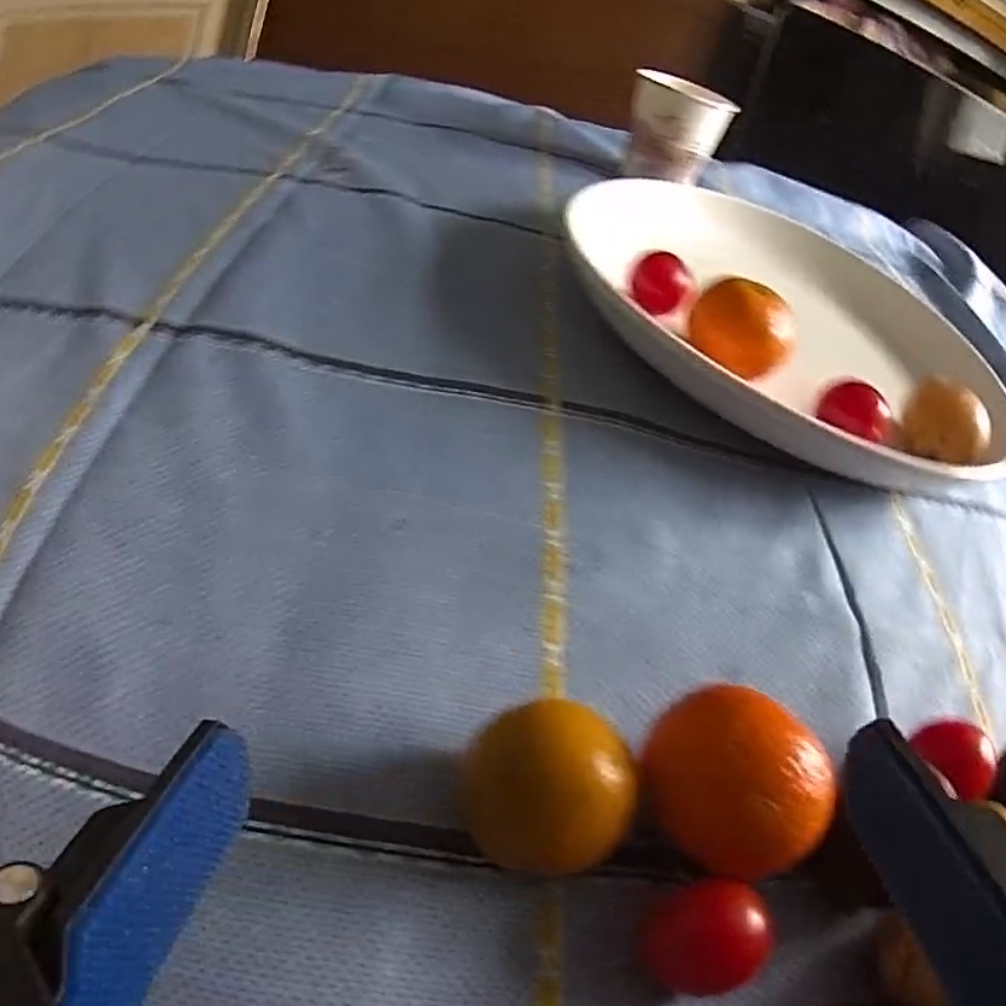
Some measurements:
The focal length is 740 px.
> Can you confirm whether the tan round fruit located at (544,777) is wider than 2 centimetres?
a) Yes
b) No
a
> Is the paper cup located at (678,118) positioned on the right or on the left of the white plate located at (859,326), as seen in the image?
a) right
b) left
b
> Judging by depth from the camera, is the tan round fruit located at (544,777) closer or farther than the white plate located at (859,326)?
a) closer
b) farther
a
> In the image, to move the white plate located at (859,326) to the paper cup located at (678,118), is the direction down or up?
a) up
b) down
a
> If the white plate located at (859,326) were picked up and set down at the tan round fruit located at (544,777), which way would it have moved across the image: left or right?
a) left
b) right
a
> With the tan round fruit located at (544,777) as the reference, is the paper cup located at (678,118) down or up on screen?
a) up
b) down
a
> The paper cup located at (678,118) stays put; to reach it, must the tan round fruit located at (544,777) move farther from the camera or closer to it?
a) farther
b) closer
a
